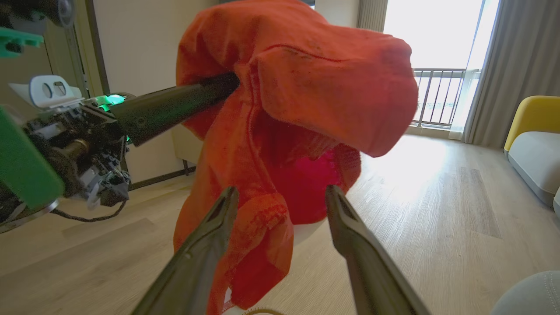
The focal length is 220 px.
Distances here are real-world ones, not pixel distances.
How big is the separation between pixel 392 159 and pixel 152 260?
76.22 inches

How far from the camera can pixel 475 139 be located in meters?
2.712

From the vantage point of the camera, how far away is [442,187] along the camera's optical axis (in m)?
1.462

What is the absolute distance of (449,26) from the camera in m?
2.753

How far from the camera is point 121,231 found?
3.114 ft

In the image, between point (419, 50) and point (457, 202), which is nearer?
point (457, 202)

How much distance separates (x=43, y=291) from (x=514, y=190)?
8.277ft

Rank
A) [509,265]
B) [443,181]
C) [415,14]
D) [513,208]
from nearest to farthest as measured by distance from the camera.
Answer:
[509,265] → [513,208] → [443,181] → [415,14]

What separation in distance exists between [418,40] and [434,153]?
5.942ft

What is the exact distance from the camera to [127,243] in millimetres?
881

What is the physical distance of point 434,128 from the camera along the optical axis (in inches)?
118.88

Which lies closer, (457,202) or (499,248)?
(499,248)

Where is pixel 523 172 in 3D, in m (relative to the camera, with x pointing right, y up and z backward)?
(1.852, -0.113, -1.560)

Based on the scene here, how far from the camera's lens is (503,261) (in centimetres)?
82.6

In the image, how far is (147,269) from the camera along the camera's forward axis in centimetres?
76.1

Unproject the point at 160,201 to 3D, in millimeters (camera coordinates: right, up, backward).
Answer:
(-658, -245, -1201)

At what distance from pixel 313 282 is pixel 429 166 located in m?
1.644

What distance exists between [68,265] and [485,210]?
197.9cm

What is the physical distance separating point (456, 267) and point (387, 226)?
0.292 meters

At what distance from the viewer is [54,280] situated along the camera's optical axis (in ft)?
2.285

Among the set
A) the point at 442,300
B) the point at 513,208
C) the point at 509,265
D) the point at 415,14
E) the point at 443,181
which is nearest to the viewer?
the point at 442,300

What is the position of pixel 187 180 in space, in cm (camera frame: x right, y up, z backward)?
(-61.1, -15.7, -144.4)
